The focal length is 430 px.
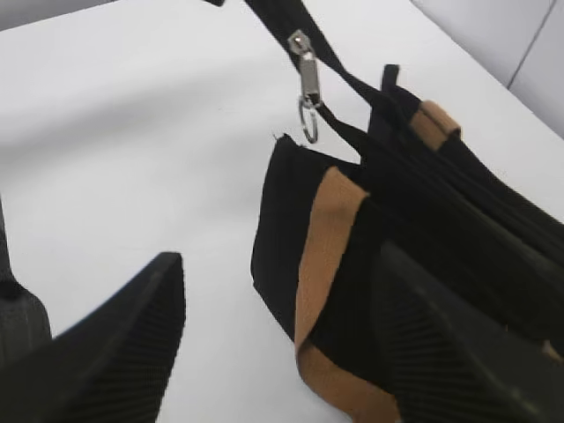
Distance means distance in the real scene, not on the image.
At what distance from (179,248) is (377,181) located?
240mm

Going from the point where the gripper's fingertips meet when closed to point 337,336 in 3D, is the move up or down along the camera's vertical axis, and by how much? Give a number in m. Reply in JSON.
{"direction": "down", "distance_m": 0.072}

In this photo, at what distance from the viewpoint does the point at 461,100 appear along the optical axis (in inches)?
20.33

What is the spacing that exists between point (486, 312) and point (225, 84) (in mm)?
413

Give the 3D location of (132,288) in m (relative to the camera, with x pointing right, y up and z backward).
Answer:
(-0.033, -0.020, -0.095)

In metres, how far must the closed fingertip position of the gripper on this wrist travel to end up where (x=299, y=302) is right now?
0.19

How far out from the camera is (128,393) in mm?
81

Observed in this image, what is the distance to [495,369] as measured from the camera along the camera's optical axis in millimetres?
67

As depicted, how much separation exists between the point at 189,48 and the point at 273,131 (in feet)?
0.61

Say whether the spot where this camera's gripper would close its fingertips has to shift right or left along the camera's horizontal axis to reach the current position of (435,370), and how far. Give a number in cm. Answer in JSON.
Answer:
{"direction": "right", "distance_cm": 3.0}

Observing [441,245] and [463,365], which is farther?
[441,245]

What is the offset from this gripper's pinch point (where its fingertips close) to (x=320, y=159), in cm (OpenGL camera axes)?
(2.2, 4.6, -12.4)

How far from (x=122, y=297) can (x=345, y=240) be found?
0.18 meters

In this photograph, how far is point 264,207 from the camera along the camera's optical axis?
0.983 feet

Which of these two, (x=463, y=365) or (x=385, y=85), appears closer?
(x=463, y=365)

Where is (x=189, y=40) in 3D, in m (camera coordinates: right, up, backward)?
(-0.128, 0.209, -0.585)

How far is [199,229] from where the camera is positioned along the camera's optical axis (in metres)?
0.43

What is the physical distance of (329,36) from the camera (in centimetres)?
58.5

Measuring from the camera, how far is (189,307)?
1.260 ft

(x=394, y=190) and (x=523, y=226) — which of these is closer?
(x=523, y=226)

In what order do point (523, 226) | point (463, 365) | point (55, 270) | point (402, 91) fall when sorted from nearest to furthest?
point (463, 365) < point (523, 226) < point (402, 91) < point (55, 270)

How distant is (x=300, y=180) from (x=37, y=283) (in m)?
0.29

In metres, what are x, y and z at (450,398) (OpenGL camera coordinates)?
(0.029, -0.035, -0.075)

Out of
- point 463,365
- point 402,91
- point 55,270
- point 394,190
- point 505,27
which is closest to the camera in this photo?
point 463,365

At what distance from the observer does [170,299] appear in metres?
0.11

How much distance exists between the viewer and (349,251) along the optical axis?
0.26 meters

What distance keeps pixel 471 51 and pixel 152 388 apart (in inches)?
24.14
